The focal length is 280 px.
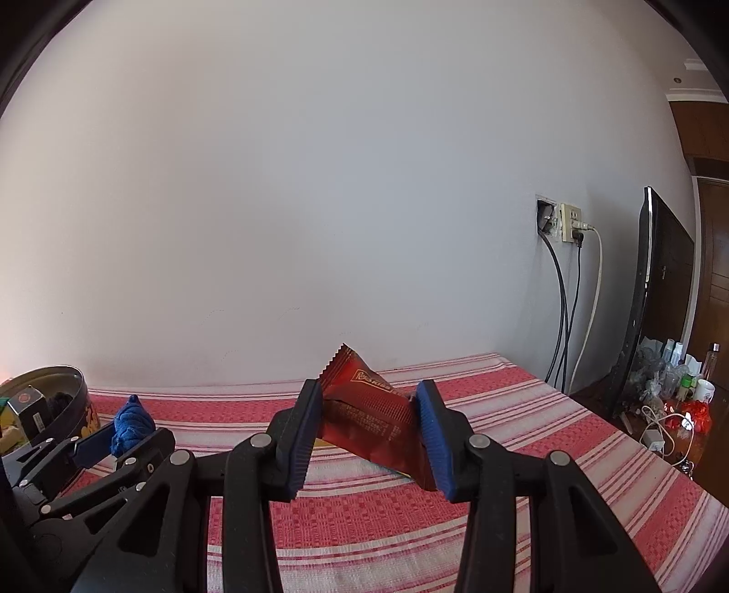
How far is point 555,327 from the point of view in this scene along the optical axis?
55.0 cm

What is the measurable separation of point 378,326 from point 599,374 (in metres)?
0.83

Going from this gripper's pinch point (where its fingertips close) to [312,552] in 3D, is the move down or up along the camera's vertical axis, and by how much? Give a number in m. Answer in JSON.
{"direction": "down", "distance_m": 0.131}

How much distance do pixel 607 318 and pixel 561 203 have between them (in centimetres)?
42.6

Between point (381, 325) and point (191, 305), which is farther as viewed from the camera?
point (381, 325)

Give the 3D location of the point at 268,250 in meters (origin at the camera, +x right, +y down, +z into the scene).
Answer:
(-0.132, -0.084, 0.363)

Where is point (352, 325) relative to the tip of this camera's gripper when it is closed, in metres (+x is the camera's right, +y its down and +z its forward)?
(-0.020, -0.017, 0.293)

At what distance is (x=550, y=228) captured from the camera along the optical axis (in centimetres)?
48.8

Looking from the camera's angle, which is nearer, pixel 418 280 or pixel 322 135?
pixel 322 135

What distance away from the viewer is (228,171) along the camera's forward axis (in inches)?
12.53

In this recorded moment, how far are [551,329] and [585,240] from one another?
0.799ft

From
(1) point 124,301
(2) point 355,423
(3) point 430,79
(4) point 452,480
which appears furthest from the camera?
(3) point 430,79

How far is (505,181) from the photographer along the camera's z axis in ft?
1.42

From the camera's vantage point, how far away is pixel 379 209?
389mm

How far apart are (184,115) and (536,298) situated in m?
0.71

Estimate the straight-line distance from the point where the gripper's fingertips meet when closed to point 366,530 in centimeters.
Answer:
13.0

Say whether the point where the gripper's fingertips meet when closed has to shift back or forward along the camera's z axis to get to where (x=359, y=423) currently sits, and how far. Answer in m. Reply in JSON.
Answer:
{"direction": "back", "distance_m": 0.023}

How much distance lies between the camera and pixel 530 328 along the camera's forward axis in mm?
526

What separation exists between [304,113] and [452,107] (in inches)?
9.88

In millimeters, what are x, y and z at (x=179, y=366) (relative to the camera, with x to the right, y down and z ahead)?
(-288, 83, 362)

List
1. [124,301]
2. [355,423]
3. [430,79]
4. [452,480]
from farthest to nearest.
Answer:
[430,79] > [124,301] > [355,423] > [452,480]

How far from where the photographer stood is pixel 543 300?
1.706ft

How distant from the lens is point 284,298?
1.263 feet

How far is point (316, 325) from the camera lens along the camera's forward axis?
0.41m

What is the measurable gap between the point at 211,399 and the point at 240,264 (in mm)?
189

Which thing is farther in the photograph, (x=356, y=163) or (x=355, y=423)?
(x=356, y=163)

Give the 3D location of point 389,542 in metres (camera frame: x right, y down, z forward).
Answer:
(0.017, 0.165, 0.153)
